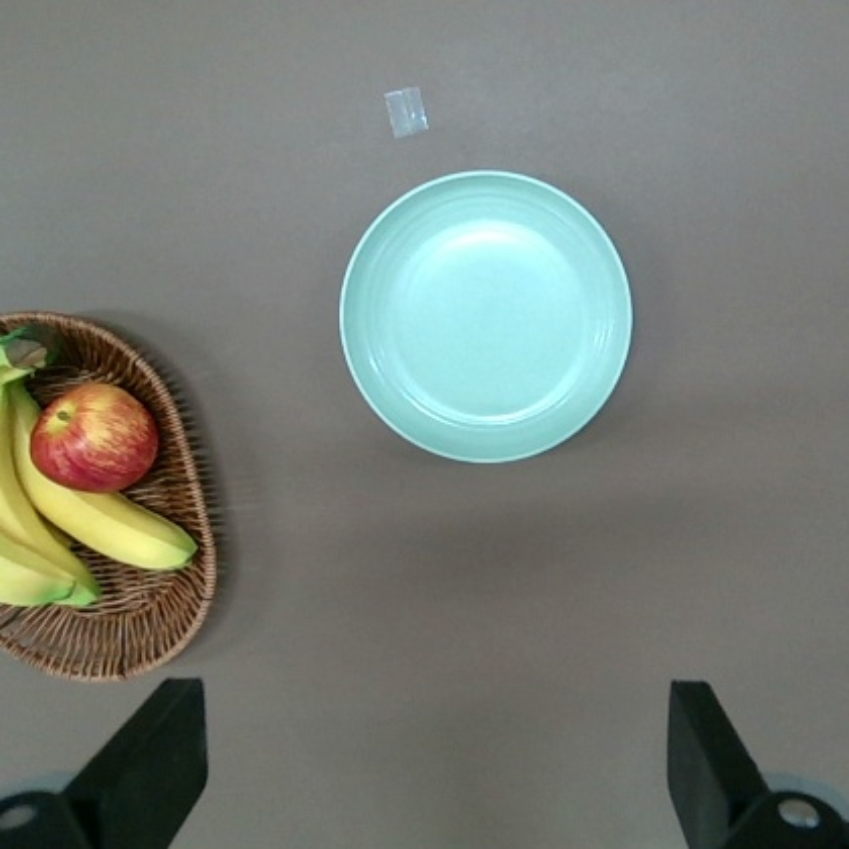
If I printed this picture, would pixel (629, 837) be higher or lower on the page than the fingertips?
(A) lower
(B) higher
(A)
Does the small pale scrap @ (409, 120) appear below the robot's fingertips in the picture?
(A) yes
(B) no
(B)
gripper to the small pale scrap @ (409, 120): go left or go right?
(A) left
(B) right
(A)
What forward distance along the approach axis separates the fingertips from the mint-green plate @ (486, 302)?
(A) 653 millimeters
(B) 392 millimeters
(B)
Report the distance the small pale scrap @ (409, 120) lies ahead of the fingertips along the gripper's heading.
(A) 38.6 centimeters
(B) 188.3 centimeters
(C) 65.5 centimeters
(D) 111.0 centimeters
(A)
